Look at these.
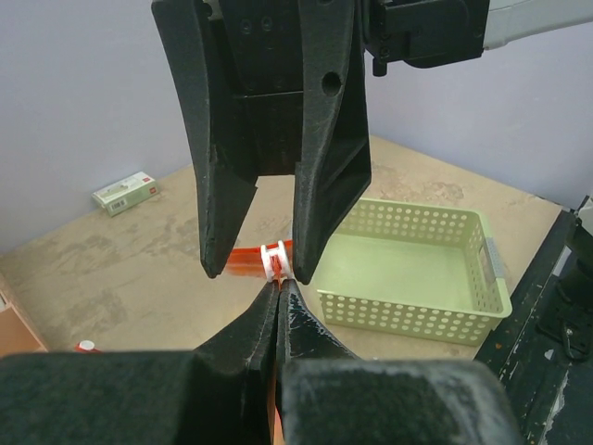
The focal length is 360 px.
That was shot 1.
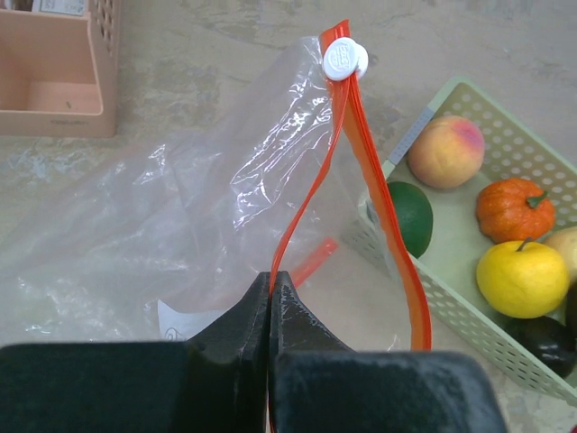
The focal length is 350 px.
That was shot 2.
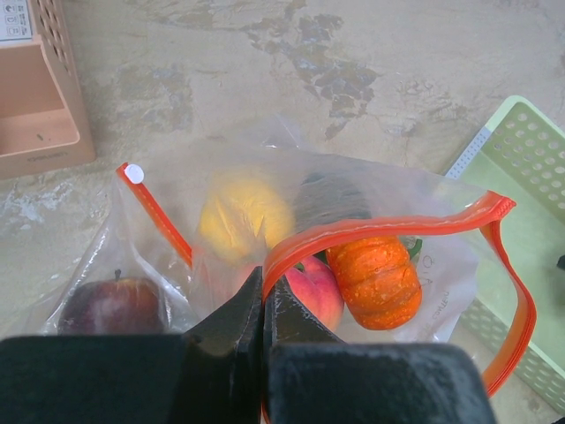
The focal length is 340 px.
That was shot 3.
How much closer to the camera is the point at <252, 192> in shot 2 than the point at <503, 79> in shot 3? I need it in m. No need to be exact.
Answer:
0.10 m.
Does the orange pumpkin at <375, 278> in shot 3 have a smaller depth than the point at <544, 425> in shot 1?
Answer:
Yes.
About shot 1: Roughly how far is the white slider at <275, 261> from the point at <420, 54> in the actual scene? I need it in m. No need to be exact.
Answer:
About 0.17 m.
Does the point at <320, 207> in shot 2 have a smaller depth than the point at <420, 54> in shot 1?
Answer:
No.
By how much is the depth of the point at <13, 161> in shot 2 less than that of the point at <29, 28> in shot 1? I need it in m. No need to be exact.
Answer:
0.22 m.
